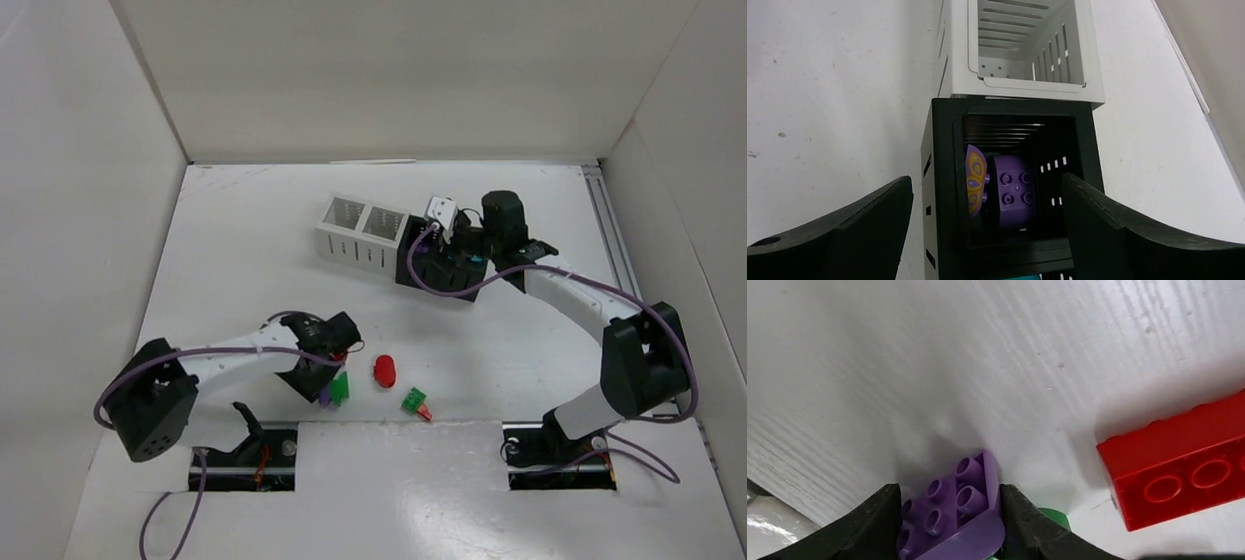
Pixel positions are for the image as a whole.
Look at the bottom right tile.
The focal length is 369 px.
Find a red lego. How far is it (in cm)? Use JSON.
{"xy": [1187, 470], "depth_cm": 12.6}
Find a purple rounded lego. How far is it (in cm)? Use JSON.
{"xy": [952, 523], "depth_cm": 13.0}
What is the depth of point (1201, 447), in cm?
11.6
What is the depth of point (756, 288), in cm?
10.6
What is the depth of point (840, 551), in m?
0.081
